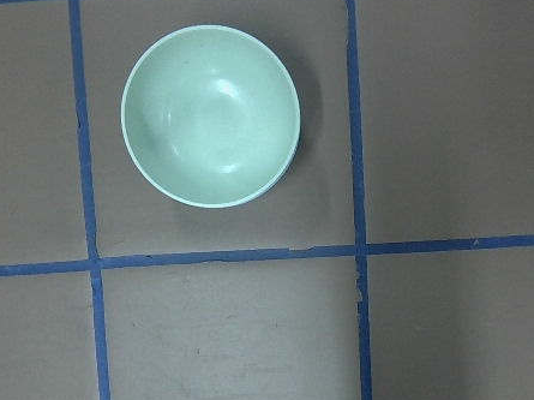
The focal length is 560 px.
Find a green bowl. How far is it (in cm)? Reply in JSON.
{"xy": [209, 107], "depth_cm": 48.1}
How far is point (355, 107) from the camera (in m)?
0.49
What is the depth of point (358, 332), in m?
0.51
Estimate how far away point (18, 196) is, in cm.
50.6
